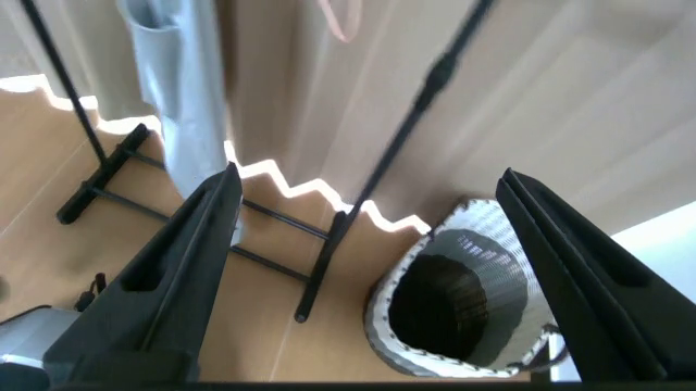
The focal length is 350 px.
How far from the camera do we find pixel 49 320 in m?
0.675

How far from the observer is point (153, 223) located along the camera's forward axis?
1068mm
